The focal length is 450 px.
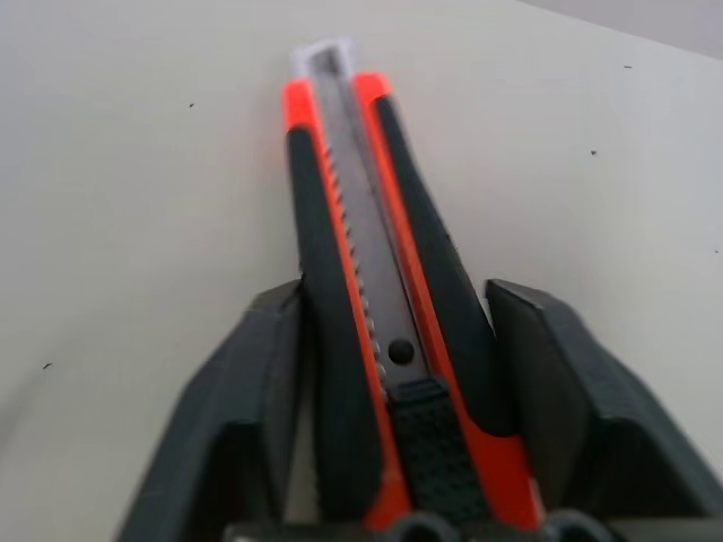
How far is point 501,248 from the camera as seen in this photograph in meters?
0.11

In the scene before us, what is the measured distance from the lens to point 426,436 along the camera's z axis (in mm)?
79

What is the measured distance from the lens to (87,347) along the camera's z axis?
9.7 centimetres

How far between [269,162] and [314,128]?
0.01 meters

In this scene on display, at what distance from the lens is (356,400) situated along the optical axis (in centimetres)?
8.0

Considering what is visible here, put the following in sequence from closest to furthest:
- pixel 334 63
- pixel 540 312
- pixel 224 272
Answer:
pixel 540 312 < pixel 224 272 < pixel 334 63

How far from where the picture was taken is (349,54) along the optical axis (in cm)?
13.8

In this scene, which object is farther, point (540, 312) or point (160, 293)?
point (160, 293)

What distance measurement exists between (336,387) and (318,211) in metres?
0.04

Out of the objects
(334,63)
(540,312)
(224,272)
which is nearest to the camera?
(540,312)

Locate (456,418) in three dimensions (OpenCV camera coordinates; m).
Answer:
(0.017, 0.026, 0.080)

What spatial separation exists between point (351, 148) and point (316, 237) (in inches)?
1.22

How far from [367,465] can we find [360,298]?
0.03 meters

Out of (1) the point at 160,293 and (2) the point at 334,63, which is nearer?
(1) the point at 160,293

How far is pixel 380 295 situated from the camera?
3.80 inches

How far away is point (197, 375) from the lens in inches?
2.72

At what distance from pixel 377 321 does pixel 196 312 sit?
39mm

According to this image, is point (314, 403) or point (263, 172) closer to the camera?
point (314, 403)

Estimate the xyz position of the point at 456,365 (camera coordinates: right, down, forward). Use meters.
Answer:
(0.018, 0.018, 0.085)

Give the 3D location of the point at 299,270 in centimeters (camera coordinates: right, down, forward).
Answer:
(-1.3, 0.0, 10.0)

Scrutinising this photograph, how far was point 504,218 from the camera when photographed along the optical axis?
0.12 metres

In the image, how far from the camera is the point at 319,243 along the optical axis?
0.322 feet
